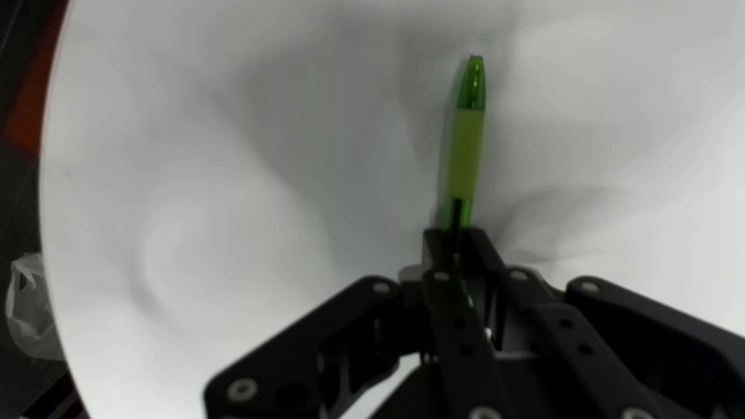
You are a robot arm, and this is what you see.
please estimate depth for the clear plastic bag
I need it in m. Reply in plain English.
Its depth is about 0.777 meters.

